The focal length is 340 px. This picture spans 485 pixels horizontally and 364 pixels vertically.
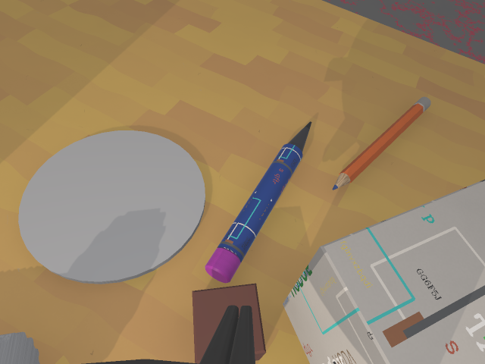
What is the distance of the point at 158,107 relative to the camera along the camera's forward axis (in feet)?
0.834

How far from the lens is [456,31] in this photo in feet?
5.034

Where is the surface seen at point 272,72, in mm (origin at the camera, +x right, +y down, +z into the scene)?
(26, -93, 287)

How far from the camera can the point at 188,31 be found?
30.9 cm

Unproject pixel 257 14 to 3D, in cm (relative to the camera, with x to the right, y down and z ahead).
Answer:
(1.5, -16.6, 33.4)

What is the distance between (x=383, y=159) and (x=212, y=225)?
0.135m

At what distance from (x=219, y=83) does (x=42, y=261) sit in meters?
0.175

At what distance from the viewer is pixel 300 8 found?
0.348 meters

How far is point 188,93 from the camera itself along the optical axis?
0.868 ft

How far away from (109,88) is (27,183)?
9.1cm

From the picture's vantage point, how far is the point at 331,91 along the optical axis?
0.279 m

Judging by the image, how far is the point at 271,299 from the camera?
18.2cm

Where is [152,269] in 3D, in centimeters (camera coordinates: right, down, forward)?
(-4.8, 4.7, 18.5)

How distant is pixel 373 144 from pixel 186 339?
0.173 meters

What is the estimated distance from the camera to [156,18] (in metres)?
0.316

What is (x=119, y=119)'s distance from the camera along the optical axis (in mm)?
245
